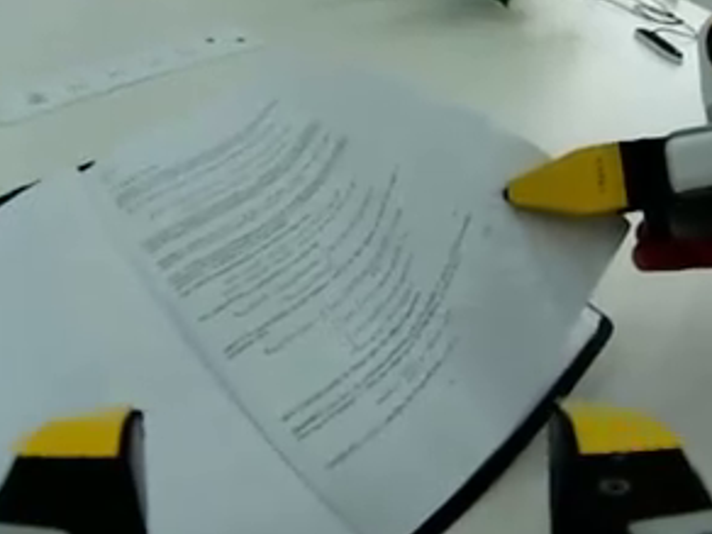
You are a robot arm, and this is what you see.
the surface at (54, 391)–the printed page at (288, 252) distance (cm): 14.9
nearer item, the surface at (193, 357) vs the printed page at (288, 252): surface at (193, 357)
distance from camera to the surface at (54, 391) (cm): 20.9
